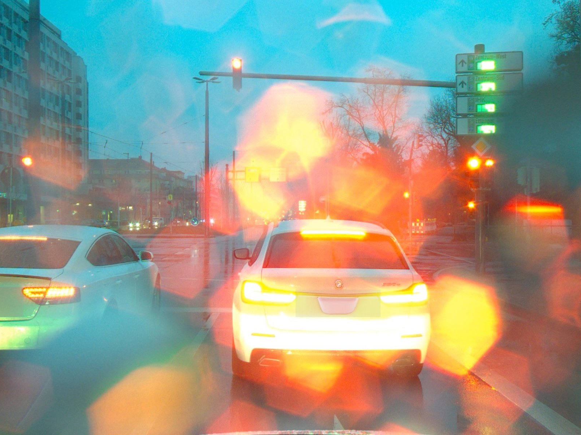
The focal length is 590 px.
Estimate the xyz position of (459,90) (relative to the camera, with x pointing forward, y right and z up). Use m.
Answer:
(16.36, 4.74, 3.40)

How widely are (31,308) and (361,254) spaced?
9.30ft

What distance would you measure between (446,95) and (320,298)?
12910 mm

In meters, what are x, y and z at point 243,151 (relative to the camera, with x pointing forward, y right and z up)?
(68.94, -5.51, 7.38)

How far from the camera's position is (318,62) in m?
4.88

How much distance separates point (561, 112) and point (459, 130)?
268cm

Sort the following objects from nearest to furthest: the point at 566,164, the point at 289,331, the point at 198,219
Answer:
the point at 289,331, the point at 566,164, the point at 198,219

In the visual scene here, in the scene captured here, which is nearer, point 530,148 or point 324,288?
point 324,288

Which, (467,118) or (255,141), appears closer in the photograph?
(467,118)

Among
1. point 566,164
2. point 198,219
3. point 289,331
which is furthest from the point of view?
point 198,219

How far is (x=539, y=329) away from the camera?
28.0 ft

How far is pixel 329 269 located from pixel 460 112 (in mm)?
12710

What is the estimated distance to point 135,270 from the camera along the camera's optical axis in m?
7.10

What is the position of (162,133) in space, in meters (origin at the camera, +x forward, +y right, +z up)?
(48.14, -10.51, 6.60)

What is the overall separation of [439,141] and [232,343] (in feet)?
42.8

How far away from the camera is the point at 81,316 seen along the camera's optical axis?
520cm

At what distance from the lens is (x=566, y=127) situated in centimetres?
1567

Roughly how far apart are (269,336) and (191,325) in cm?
66

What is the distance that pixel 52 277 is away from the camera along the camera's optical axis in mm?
5159

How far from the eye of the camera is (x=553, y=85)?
1568 cm

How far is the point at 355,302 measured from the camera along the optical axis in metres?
4.84

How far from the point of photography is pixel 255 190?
69.3 metres

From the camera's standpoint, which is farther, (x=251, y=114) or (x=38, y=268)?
(x=251, y=114)
